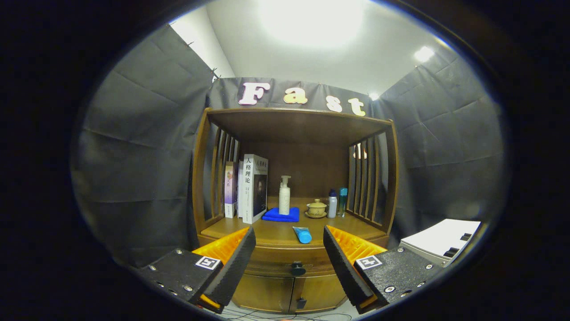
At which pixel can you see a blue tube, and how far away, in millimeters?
[303, 234], 319 millimeters

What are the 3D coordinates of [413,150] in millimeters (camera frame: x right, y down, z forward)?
(999, -151, 844)

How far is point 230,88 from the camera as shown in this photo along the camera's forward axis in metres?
1.499

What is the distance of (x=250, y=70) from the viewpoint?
176.0 centimetres

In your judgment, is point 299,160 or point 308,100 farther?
point 308,100

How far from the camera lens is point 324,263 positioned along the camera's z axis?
0.289 meters

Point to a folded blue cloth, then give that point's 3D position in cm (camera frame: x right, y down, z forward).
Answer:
[276, 217], at (-4.7, 21.6, 51.0)

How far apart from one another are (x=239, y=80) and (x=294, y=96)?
0.856m

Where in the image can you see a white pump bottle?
[284, 196]

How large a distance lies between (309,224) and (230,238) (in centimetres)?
41.5

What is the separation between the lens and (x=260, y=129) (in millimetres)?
493

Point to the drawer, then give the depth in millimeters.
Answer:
[285,258], 291 millimeters

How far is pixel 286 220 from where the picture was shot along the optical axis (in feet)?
1.643

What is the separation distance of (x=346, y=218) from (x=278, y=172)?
0.389 m

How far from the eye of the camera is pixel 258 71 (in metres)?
1.781

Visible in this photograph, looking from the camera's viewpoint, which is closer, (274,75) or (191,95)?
(191,95)

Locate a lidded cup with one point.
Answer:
(316, 208)

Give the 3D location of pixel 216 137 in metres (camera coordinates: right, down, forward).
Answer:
(-0.245, -0.112, 0.440)

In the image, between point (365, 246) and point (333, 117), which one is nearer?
point (365, 246)

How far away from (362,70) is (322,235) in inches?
92.96

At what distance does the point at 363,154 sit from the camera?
530 millimetres

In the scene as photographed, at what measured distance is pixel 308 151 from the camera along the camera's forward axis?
0.698 metres
